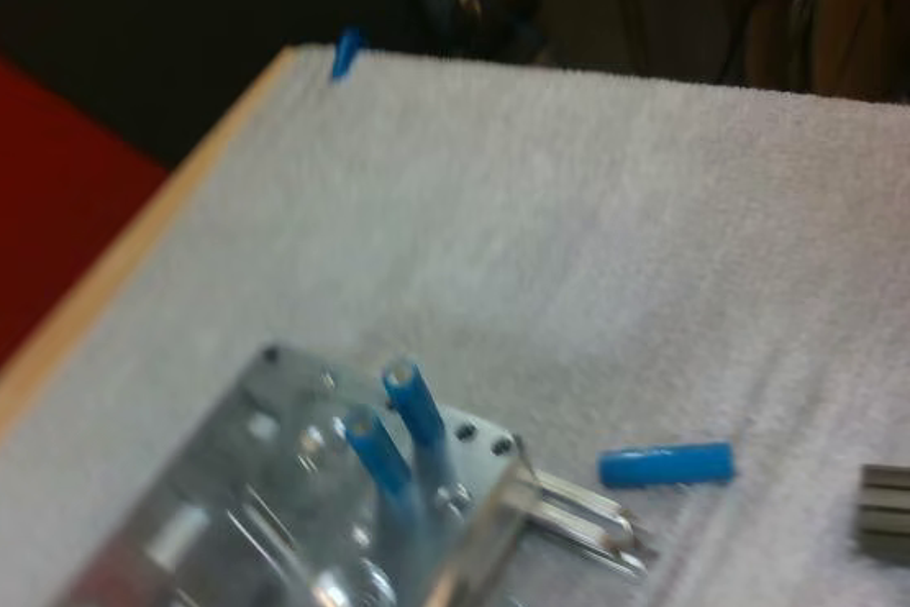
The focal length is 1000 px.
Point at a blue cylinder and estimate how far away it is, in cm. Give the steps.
Position in the image: (700, 463)
Edges: (598, 469), (733, 461)
Size in the image = √((733 − 598)² + (469 − 461)²) = 135 px
Actual size ≈ 6.5 cm
Depth = focal length × actual size ÷ size in the image = 1000 × 6.5 ÷ 135 = 48.1 cm
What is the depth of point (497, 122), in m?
0.732
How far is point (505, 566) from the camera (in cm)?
51.0
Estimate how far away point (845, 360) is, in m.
0.519
